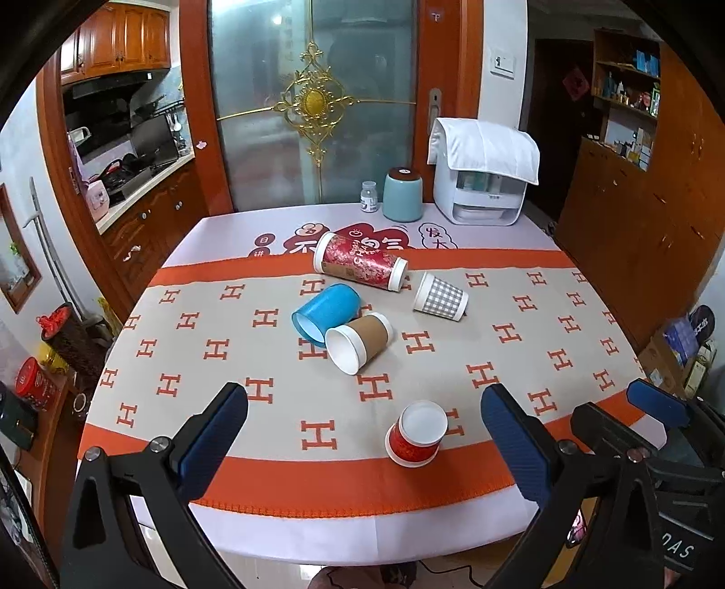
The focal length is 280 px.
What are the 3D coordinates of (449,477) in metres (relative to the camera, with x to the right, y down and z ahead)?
(0.110, 0.213, 0.290)

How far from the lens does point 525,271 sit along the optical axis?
585 millimetres

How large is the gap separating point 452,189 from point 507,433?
0.695m

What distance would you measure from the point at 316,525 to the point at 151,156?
7.489 feet

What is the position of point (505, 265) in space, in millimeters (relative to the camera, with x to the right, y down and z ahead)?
(346, -100, 598)

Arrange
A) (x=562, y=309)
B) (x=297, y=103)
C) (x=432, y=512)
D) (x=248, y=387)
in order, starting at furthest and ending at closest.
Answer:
(x=297, y=103), (x=562, y=309), (x=248, y=387), (x=432, y=512)

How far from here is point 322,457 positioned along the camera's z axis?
31.3cm

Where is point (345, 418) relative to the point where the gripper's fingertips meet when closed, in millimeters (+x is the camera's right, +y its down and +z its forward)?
(-20, 115, 223)

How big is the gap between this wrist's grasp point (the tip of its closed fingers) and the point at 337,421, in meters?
0.251

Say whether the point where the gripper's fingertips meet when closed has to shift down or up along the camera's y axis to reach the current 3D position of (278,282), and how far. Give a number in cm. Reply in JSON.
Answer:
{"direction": "up", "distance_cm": 8.7}

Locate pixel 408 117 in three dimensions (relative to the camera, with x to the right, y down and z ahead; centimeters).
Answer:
(14.0, -56.7, 68.5)

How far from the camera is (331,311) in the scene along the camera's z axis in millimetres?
422

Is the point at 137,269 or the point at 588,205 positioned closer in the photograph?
the point at 137,269

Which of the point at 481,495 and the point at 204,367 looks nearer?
the point at 481,495

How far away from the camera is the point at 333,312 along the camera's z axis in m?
0.423

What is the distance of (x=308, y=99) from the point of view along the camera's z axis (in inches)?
24.24

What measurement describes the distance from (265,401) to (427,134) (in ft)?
2.624

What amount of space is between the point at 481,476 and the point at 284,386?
303 mm

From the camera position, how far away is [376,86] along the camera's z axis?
60.9 cm

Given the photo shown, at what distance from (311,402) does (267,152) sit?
735 millimetres

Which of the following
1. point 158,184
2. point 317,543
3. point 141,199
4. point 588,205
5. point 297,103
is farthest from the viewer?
point 588,205

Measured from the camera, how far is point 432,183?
79.4 cm

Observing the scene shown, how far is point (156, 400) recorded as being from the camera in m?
0.349

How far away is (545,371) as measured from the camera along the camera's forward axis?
391 millimetres

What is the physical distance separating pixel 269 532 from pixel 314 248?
571 millimetres

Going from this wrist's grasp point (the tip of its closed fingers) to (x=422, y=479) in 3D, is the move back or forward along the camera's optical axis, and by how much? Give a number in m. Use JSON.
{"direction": "forward", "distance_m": 0.160}

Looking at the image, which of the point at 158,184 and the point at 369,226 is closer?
the point at 369,226
